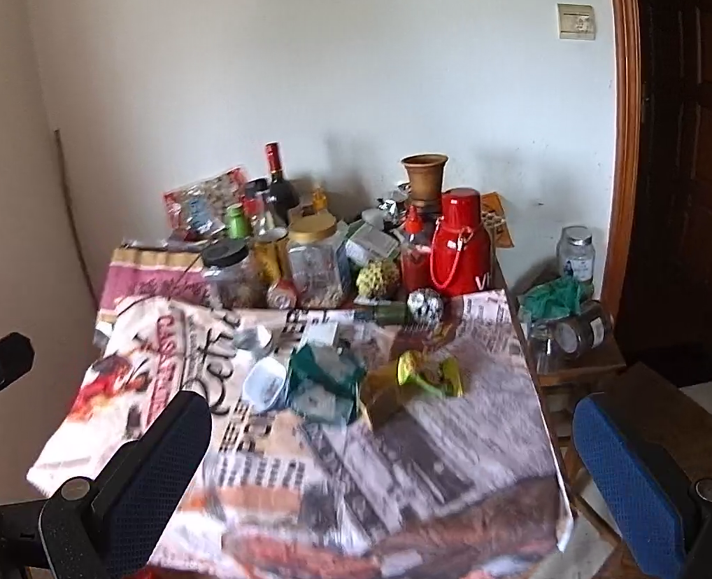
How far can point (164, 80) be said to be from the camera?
0.880 metres

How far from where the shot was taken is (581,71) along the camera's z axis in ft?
2.499

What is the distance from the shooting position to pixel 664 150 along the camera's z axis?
4.778 ft

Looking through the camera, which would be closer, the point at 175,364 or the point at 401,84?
the point at 175,364

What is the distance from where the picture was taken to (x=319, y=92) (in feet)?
2.859

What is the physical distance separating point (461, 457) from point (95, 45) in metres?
1.203

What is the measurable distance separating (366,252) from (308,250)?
0.452ft

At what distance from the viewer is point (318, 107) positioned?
89.0cm

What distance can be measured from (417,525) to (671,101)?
1.851m

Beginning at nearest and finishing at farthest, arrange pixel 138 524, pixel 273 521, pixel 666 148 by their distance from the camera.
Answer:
pixel 138 524 < pixel 273 521 < pixel 666 148

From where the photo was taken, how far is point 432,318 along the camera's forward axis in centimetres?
68.1

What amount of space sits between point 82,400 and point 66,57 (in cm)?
89.9

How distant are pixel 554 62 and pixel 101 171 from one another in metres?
1.174

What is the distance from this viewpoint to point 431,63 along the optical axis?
2.658ft

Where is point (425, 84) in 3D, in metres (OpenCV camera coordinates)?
(0.143, -0.436, 0.836)

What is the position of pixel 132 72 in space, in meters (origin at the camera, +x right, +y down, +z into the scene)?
(-0.569, -0.530, 0.871)

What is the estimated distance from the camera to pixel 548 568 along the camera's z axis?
2.797 ft

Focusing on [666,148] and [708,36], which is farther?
[666,148]

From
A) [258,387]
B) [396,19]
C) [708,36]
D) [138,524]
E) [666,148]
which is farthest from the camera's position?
[666,148]

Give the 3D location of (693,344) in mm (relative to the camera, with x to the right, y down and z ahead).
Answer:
(1444, 250, 1428)

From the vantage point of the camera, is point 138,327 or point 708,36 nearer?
point 138,327

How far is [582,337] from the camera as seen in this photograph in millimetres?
857

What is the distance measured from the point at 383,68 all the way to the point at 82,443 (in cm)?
90.5
